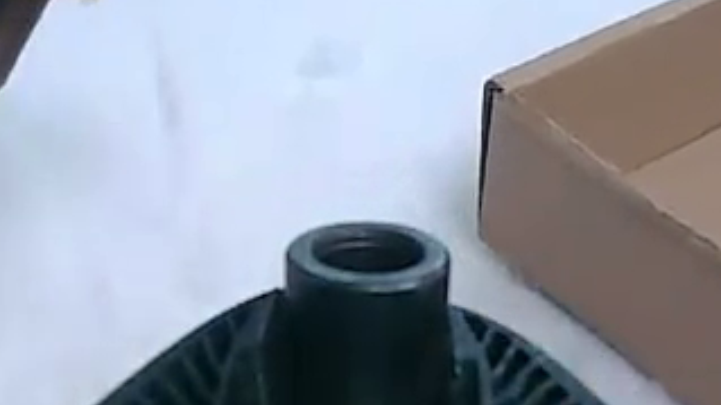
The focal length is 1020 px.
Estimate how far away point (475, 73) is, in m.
0.318
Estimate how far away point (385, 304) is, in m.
0.115
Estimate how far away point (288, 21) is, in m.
0.351
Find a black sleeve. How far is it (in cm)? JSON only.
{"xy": [365, 399], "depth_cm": 11.9}
